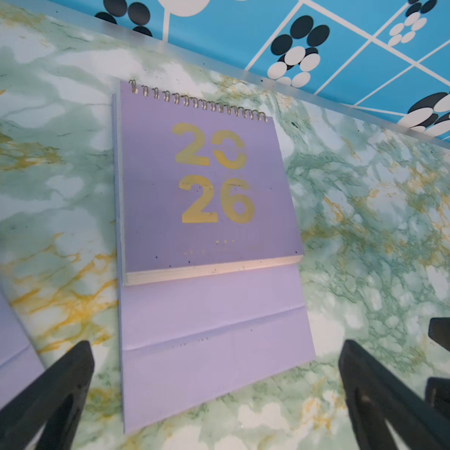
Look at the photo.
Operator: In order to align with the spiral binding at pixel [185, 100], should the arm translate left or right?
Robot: Left
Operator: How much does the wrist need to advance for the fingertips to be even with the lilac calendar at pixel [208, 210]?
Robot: 0.112 m
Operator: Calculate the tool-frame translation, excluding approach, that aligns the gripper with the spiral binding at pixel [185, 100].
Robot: Left: 0.022 m, up: 0.070 m
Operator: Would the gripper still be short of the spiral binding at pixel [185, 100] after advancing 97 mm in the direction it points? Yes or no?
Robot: Yes
